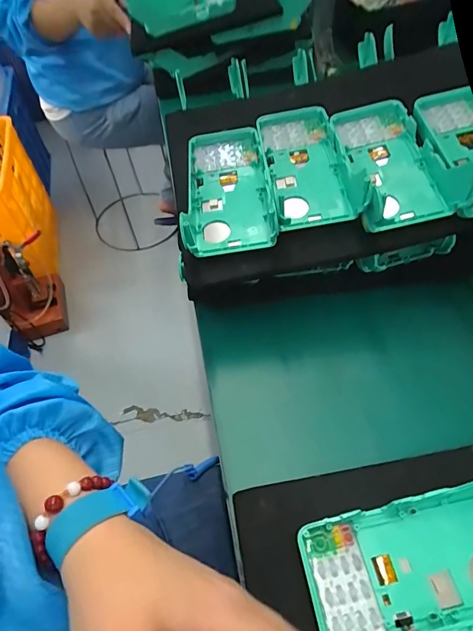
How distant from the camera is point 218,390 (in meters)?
0.407

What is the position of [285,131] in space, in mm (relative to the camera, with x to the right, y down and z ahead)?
(52, -198, 437)

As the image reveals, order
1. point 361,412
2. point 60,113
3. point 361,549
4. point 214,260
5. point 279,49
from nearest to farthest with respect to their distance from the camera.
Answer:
point 361,549, point 214,260, point 361,412, point 279,49, point 60,113

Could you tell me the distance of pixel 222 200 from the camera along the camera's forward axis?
40.7 centimetres

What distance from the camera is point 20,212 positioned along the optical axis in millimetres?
1331

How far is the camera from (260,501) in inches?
12.43

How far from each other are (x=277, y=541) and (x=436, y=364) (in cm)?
23.1

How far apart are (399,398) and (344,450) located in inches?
2.95

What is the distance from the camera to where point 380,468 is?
32.3cm

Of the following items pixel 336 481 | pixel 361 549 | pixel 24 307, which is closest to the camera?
pixel 361 549

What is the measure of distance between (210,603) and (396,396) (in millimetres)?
278

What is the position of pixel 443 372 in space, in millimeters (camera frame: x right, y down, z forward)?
(204, 56, 399)

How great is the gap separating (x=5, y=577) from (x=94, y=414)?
12.0cm

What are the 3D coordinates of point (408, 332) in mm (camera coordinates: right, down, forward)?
(177, 18, 418)

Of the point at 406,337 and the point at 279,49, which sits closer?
the point at 406,337

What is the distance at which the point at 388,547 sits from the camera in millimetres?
288

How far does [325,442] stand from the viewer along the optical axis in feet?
1.323

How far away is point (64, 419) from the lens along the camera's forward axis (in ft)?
0.995

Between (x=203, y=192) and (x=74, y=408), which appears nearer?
(x=74, y=408)

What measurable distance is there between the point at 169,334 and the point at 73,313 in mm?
357

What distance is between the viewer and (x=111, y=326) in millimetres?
1428

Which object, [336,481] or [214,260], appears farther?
[214,260]

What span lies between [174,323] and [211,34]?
90.0cm
